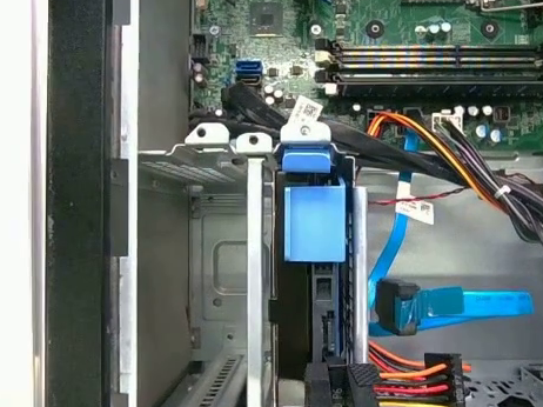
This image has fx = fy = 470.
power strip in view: no
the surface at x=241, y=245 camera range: 31.8 centimeters
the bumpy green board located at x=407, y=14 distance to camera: 29.9 centimeters
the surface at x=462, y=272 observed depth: 30.7 centimeters
